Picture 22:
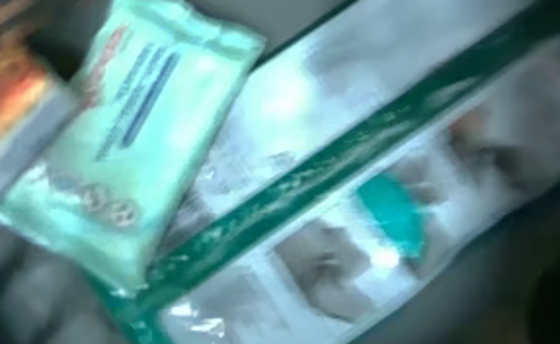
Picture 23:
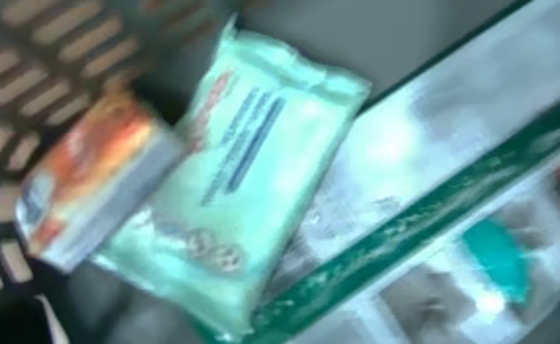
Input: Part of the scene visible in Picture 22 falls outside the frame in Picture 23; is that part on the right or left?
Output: Right.
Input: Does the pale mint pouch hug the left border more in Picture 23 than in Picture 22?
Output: No.
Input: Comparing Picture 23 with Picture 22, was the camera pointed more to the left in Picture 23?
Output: Yes.
